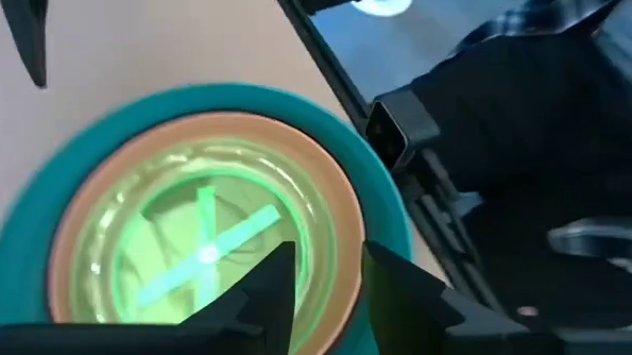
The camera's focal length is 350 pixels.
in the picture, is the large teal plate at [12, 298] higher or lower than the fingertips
Lower

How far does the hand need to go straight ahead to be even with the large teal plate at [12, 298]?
7.0 cm

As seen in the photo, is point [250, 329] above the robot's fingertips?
No

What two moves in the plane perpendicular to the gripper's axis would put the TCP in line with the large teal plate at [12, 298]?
17.6 cm to the left, 6.9 cm down

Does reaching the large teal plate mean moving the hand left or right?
Left

